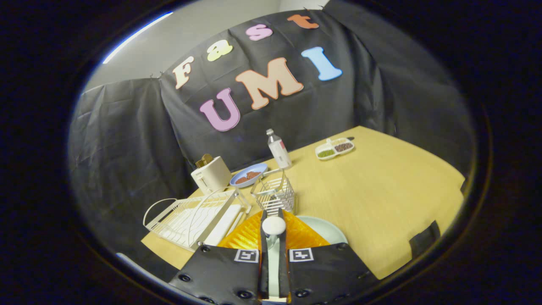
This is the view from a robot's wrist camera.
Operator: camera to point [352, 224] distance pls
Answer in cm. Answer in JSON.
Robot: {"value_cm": 18.9}
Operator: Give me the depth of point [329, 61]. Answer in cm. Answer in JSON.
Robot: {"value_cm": 60.1}
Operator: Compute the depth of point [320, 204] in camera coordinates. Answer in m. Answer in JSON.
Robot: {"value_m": 0.287}
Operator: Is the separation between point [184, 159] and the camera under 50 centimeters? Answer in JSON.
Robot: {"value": false}
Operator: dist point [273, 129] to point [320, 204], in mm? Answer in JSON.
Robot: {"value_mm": 682}
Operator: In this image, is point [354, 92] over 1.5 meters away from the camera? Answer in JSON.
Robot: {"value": false}
